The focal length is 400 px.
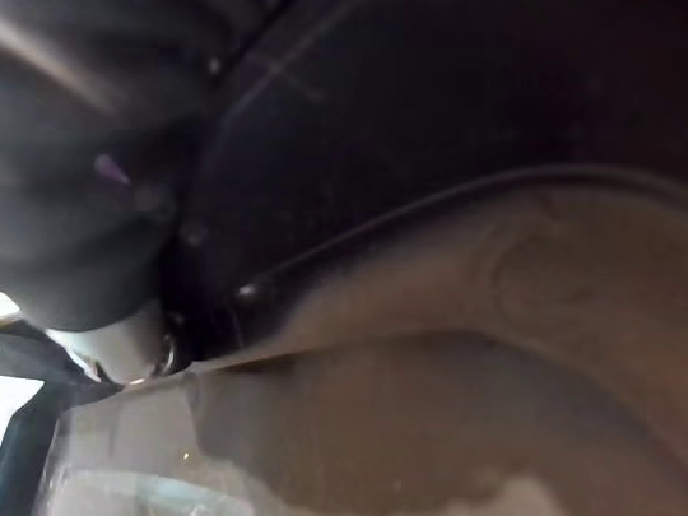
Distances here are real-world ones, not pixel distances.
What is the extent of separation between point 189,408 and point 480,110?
95 millimetres

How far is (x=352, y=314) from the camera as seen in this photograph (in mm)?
82

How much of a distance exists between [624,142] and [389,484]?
6.8 centimetres

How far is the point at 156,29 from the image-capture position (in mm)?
46

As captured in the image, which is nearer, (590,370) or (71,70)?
(71,70)

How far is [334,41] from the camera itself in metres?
0.07

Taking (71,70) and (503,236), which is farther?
(503,236)

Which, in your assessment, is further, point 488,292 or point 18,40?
point 488,292

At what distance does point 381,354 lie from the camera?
0.08m

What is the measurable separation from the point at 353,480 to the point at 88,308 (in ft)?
0.19

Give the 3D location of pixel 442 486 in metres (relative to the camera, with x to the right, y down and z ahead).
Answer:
(0.017, 0.039, 0.068)

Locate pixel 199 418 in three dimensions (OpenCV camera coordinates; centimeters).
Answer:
(-3.7, 4.1, 9.6)

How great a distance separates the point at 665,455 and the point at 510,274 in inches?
1.27

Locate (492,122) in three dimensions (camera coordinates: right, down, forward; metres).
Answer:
(0.024, -0.022, 0.073)

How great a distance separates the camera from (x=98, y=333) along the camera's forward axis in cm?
6.9

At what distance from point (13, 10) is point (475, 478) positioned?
86 millimetres

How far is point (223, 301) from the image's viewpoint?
9.0 centimetres

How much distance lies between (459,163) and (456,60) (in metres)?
0.02

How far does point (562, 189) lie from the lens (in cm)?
7.2

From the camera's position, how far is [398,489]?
0.231 feet

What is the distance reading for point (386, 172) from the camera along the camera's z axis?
0.08 metres
